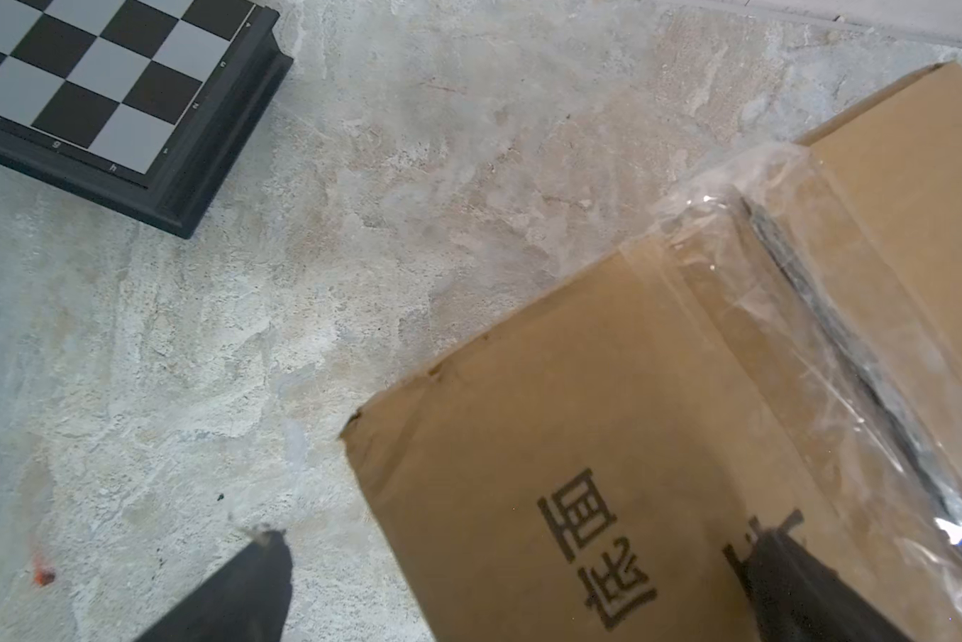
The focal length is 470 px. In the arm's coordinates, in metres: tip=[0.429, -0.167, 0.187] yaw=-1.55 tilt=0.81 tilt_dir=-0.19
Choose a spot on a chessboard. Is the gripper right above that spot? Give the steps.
Chessboard: pixel (47, 48)
Spot straight below the gripper: (514, 557)
Error right in the picture ~ -0.209 m
Error up in the picture ~ 0.199 m
Picture right, in the arm's axes = (cos(yaw), sin(yaw)) = (cos(-1.55), sin(-1.55)) = (0.021, -1.000)
Picture up, in the arm's axes = (-sin(yaw), cos(yaw)) = (1.000, 0.021)
Move = error right * picture right + error up * picture up = -0.209 * (0.021, -1.000) + 0.199 * (1.000, 0.021) = (0.195, 0.213) m
New position = tip + move = (0.429, -0.167) + (0.195, 0.213) = (0.624, 0.046) m
Distance to move = sqrt(0.195**2 + 0.213**2) = 0.289 m
Lined up (within 0.02 m)? 0.289 >= 0.02, so no
